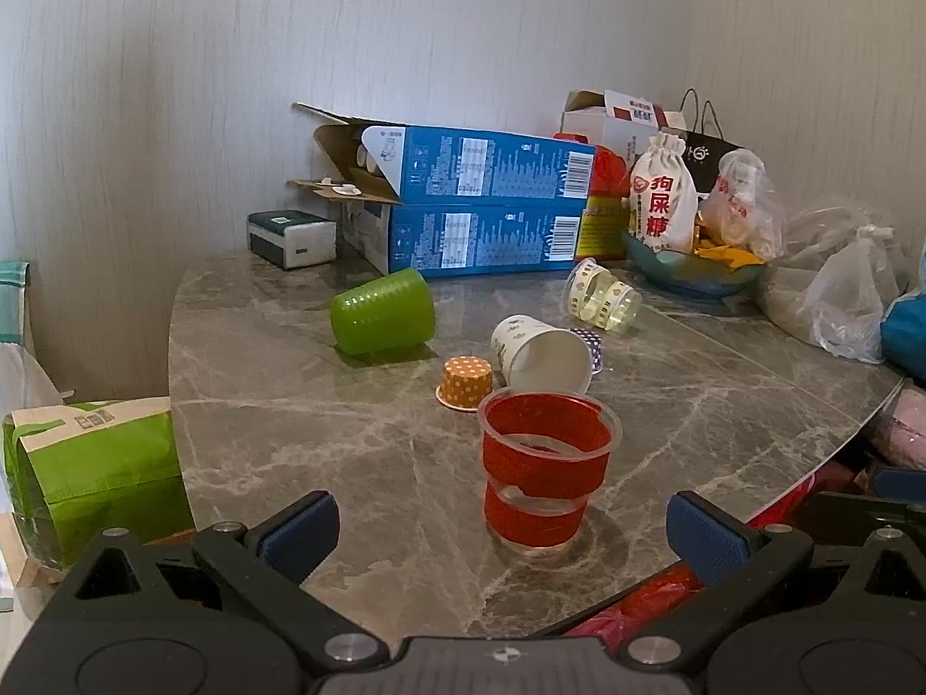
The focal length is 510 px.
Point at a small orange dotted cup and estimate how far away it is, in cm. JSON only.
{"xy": [468, 379], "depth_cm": 39.5}
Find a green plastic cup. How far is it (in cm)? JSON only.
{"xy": [385, 314], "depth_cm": 44.8}
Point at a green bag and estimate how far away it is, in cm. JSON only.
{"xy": [87, 469], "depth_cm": 35.5}
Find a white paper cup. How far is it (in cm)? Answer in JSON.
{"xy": [537, 354], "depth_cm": 38.5}
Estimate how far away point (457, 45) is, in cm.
79.0
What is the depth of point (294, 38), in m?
0.639
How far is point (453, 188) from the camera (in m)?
0.638
